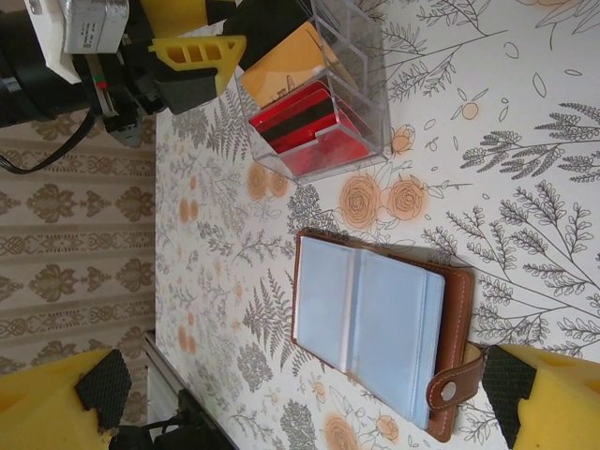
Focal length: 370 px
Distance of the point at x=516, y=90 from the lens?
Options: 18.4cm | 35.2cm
18.4cm
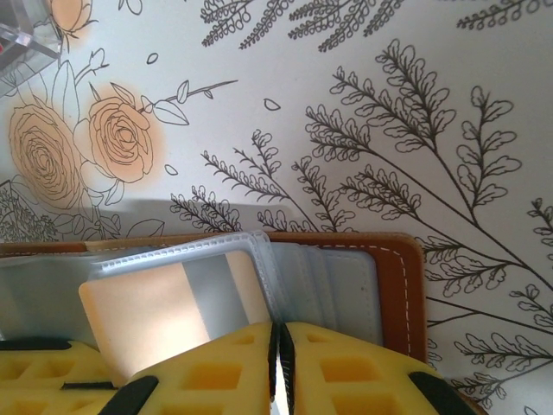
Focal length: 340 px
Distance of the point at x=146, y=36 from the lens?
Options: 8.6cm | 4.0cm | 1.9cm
8.6cm
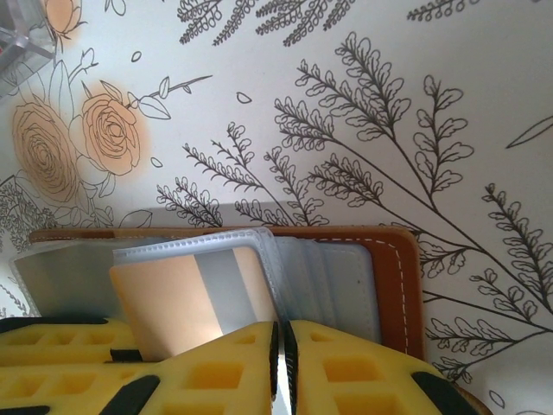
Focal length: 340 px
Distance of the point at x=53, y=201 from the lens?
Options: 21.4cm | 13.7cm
13.7cm
